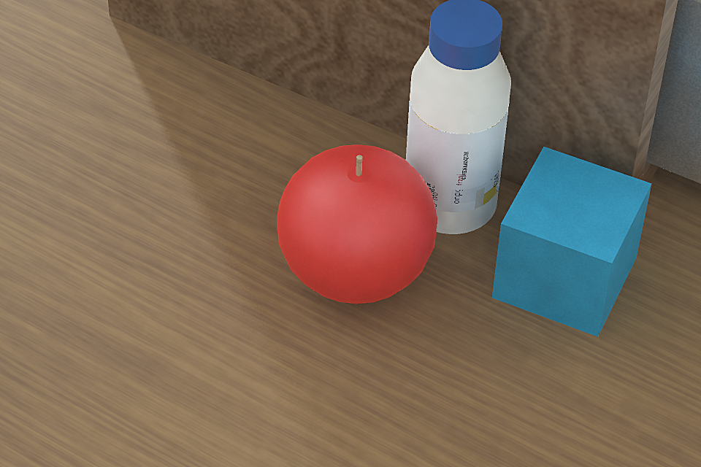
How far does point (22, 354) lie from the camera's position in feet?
2.700

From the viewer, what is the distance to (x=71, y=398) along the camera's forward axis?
2.652 ft

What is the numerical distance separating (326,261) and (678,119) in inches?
6.82

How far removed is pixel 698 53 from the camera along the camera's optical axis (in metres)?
0.821

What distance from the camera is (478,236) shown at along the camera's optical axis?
34.32 inches

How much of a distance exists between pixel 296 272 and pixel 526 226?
100 mm

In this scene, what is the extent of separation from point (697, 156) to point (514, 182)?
3.36 inches

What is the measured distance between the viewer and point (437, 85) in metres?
0.812

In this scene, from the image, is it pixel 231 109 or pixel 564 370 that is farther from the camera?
pixel 231 109

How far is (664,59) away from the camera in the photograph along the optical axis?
2.671 ft

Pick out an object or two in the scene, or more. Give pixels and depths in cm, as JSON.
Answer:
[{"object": "bottle", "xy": [460, 114], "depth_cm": 81.4}]

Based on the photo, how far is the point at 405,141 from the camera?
0.909 metres

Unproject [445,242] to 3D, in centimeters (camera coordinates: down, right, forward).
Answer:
(0.4, 4.2, 86.9)

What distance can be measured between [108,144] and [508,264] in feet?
0.669

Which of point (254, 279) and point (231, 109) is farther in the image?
point (231, 109)

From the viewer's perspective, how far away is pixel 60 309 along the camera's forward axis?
0.840 meters

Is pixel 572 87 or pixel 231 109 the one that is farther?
pixel 231 109

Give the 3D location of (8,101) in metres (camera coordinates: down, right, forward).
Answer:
(-0.063, -0.163, 0.921)
